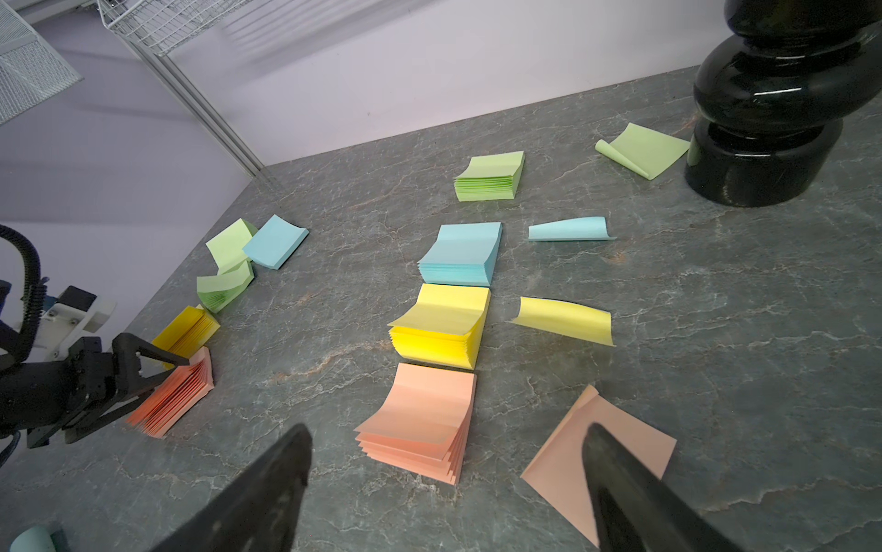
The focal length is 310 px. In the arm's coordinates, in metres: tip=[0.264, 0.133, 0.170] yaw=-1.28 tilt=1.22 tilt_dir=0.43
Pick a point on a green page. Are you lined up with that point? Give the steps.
Green page: at (644, 150)
Where the gripper would land if it went straight down: (530, 510)
Error right in the picture ≈ 0.183 m
Error up in the picture ≈ 0.302 m
Picture right, in the arm's axes = (cos(yaw), sin(yaw)) = (cos(-1.28), sin(-1.28)) = (0.287, -0.958)
Picture up, in the arm's axes = (-sin(yaw), cos(yaw)) = (0.958, 0.287)
Move = error right · picture right + error up · picture up = 0.183 · (0.287, -0.958) + 0.302 · (0.958, 0.287) = (0.342, -0.089) m
New position = tip + move = (0.264, 0.133) + (0.342, -0.089) = (0.606, 0.044) m
Distance to move = √(0.342² + (-0.089)²) = 0.353 m
Lined up (within 0.02 m)? 0.353 ≥ 0.02, so no
